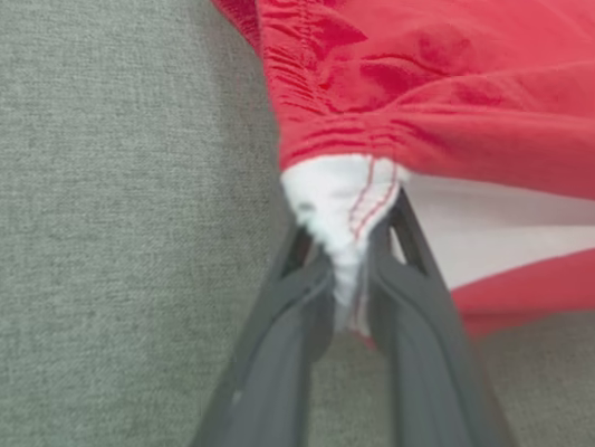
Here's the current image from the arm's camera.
Prompt: Report the depth value at the shorts at x=479, y=56. Measure in mm.
Response: 218

Prompt: Report the depth value at pixel x=18, y=322. Measure in mm.
Response: 140

Prompt: Report the depth value at pixel x=314, y=9. Measure in mm.
Response: 186

Prompt: Report the depth value at pixel x=231, y=110. Measure in mm.
Response: 195

Prompt: Report the depth value at pixel x=89, y=27. Measure in mm.
Response: 201

